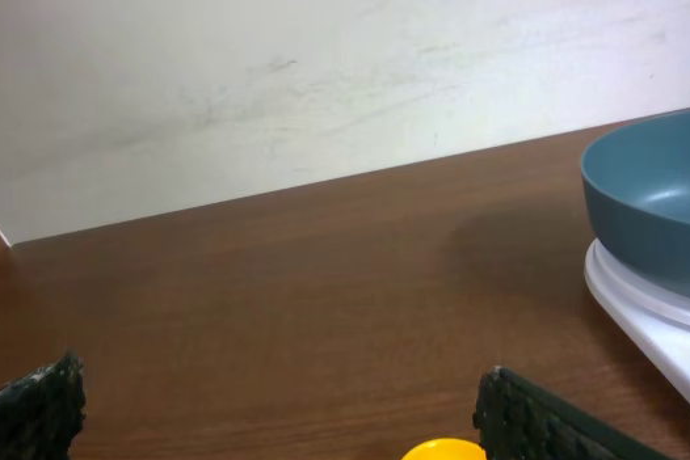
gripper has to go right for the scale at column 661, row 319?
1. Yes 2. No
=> 1.
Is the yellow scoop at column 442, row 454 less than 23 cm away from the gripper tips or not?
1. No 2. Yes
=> 2.
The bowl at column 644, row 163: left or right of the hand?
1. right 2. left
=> 1.
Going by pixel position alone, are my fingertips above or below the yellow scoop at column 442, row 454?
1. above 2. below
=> 1.
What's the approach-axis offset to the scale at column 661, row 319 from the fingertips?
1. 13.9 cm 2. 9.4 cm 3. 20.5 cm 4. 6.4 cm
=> 1.
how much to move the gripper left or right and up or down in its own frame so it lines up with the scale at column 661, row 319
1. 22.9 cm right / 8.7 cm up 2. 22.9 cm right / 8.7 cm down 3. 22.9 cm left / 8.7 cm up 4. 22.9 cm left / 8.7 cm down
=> 2.
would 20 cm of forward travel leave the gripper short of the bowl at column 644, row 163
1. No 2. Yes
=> 2.
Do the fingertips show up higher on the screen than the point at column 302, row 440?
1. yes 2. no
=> 1.
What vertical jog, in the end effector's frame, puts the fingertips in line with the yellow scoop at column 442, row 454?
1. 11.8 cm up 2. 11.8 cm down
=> 2.
